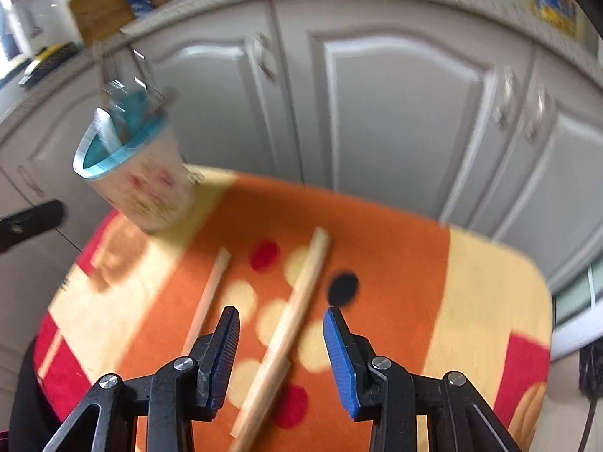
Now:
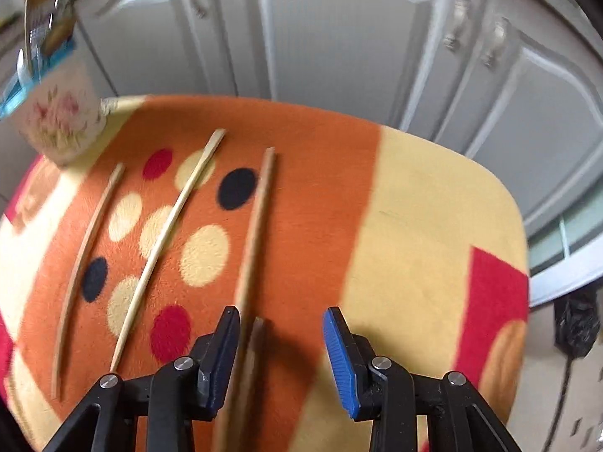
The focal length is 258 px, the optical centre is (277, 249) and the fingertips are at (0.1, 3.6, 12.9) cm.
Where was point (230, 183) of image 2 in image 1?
[336, 284]
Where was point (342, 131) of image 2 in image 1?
[421, 236]
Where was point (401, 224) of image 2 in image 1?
[463, 317]
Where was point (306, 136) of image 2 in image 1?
[393, 241]
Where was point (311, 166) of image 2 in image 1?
[400, 270]
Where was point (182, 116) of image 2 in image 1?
[278, 206]
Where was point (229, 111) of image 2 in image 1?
[324, 208]
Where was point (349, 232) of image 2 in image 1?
[427, 326]
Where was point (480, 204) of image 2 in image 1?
[519, 292]
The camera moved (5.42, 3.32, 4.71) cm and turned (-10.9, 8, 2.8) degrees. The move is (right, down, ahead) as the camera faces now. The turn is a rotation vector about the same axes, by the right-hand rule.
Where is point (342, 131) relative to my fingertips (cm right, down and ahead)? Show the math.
In image 1: (421, 236)
Lens distortion: too large to triangulate
Estimated depth ~ 19.2 cm
Right of the camera ~ 5.3 cm
Down from the camera ~ -9.7 cm
Offset = (right, down, depth) - fingertips = (5.3, -9.7, 19.2) - (0.1, 3.6, 12.9) = (5.2, -13.3, 6.3) cm
Between the fingers? no
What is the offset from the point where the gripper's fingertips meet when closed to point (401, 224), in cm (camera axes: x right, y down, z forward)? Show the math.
In image 1: (463, 317)
Lens distortion: too large to triangulate
Estimated depth ~ 15.7 cm
Right of the camera ~ 8.3 cm
Down from the camera ~ -1.7 cm
Offset = (right, down, depth) - fingertips = (8.3, -1.7, 15.7) - (0.1, 3.6, 12.9) = (8.2, -5.3, 2.8) cm
Between the fingers? no
